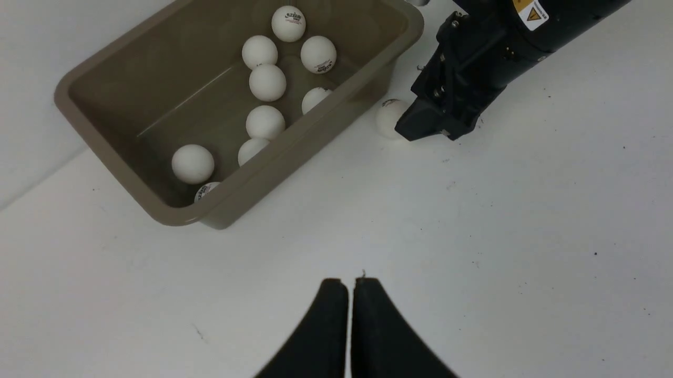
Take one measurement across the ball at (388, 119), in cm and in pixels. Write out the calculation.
Physical span ~ 3.8 cm
Endpoints: (385, 137), (394, 98)
Span in the image = sqrt((394 - 385)**2 + (137 - 98)**2) = 40 px
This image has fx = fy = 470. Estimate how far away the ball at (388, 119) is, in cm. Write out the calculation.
Distance from the camera = focal length * physical span / span in the image = 470 * 3.8 / 40 = 44.6 cm
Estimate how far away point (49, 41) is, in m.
0.442
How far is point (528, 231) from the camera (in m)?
0.427
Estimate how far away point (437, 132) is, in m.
0.408
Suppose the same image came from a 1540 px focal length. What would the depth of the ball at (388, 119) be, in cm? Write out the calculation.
Distance from the camera = focal length * physical span / span in the image = 1540 * 3.8 / 40 = 146.3 cm
